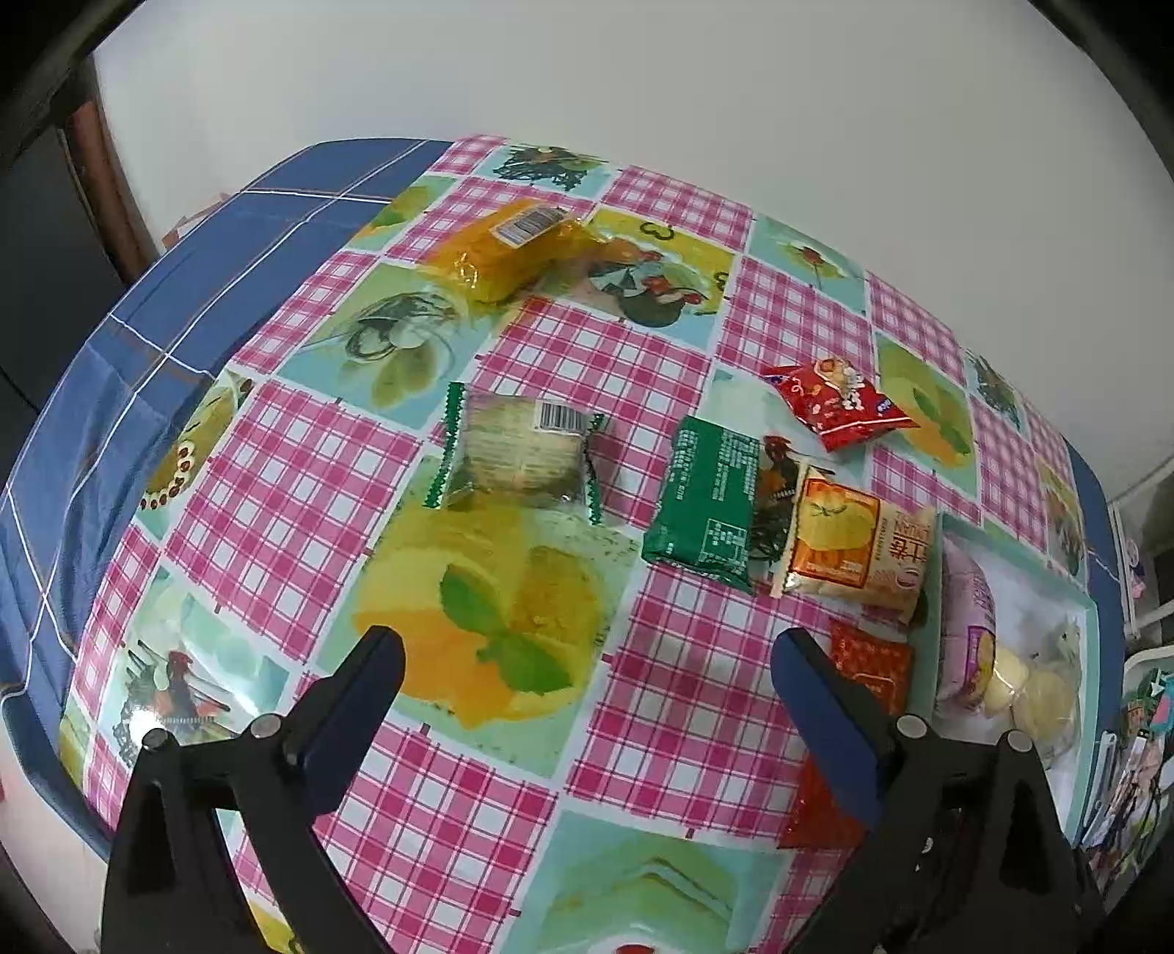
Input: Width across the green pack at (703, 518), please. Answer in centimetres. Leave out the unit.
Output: 4.2
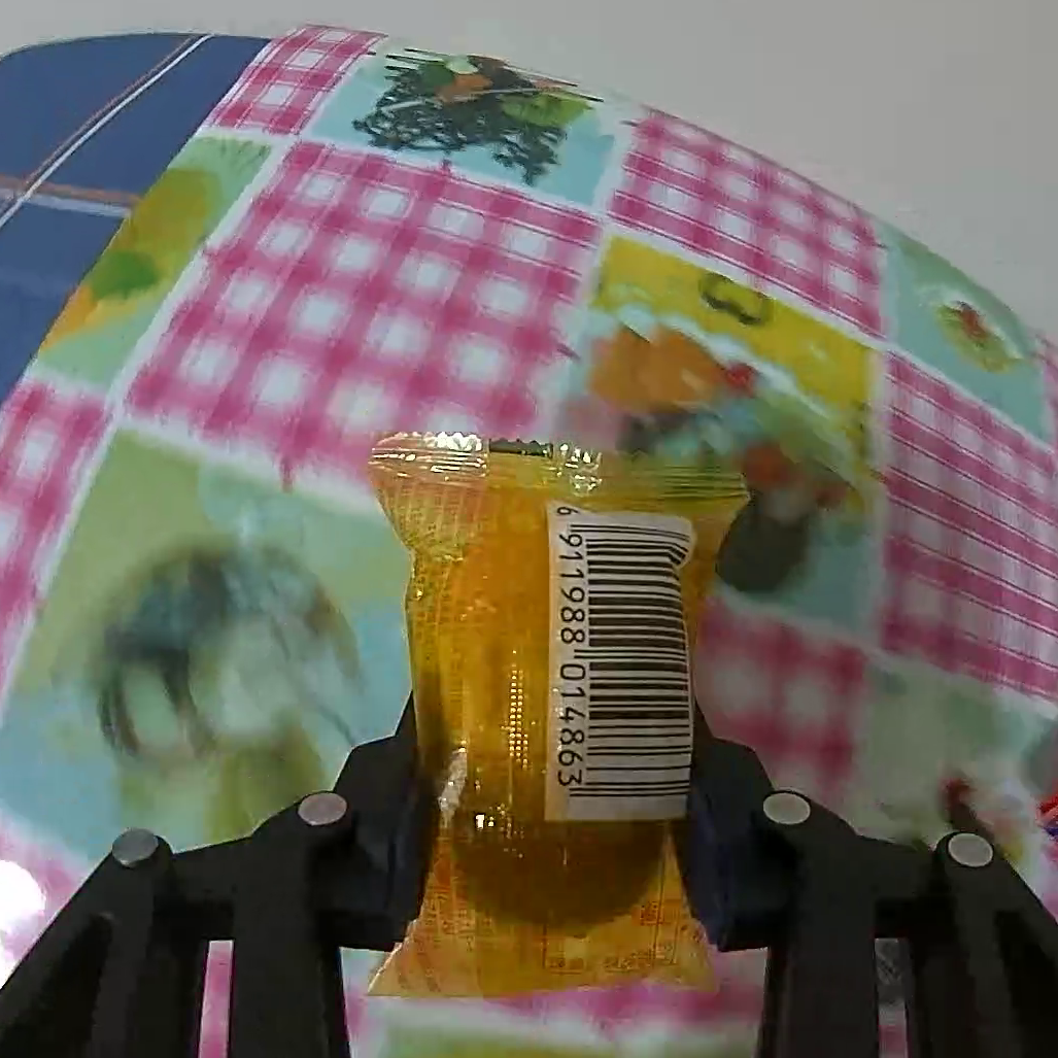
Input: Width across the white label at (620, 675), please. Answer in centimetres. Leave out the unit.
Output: 2.1
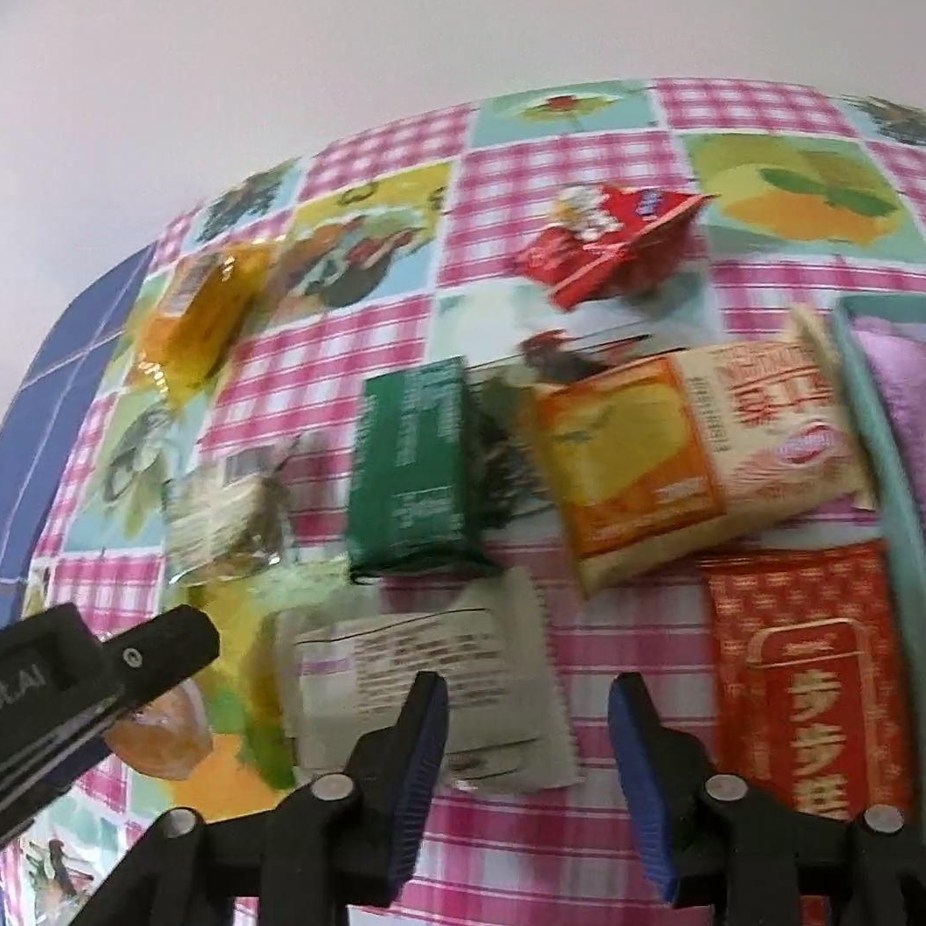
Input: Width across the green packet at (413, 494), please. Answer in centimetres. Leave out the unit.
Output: 4.2
